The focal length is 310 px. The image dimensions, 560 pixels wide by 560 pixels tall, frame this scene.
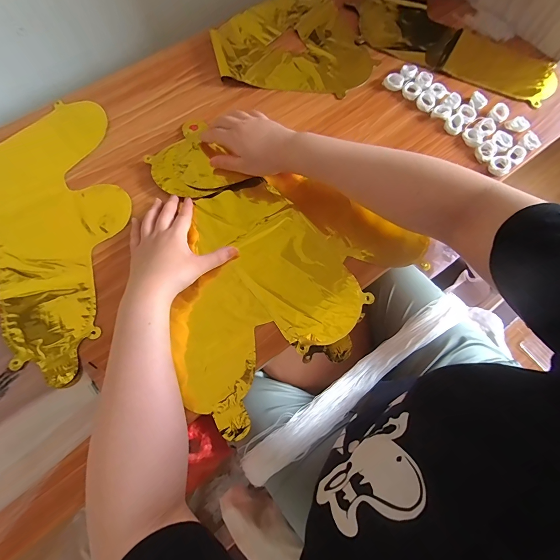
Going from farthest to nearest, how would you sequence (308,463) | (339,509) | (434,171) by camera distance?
(308,463), (434,171), (339,509)

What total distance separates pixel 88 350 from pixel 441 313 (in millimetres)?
588

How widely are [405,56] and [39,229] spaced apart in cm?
67.3

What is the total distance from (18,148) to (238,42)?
1.332ft

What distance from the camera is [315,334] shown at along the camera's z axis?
1.293 ft

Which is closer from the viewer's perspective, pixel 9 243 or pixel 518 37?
pixel 9 243

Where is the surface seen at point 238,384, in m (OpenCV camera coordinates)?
(-0.050, 0.126, 0.373)

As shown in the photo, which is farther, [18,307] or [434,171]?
[18,307]

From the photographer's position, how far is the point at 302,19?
0.581 m

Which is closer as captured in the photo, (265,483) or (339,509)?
(339,509)

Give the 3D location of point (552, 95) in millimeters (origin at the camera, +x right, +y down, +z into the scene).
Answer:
(464, -314, 525)

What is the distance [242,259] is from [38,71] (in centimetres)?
63.4

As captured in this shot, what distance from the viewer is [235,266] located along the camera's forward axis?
41.9 cm

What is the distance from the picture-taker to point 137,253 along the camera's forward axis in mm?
396

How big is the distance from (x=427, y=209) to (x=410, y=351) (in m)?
0.324

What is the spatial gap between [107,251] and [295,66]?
438 millimetres

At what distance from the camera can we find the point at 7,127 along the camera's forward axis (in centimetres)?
64.5

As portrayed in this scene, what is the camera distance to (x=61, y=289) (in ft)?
1.348

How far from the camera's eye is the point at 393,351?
0.599m

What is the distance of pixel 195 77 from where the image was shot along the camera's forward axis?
0.534 metres

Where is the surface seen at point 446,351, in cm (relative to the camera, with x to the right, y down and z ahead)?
(30.4, 13.0, 56.4)

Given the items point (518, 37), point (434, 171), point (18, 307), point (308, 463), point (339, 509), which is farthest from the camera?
point (518, 37)

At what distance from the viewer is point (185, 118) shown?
0.513 meters
